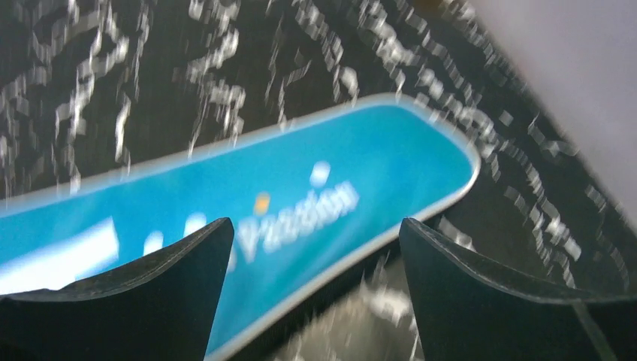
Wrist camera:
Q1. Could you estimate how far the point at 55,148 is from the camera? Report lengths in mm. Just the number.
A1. 257

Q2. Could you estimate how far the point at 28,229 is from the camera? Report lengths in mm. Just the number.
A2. 193

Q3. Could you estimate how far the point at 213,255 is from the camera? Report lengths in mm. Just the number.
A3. 124

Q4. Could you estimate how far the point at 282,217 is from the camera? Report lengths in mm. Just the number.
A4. 181

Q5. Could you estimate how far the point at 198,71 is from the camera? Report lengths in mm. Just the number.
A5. 297

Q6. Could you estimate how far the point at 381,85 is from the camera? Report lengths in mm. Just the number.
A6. 285

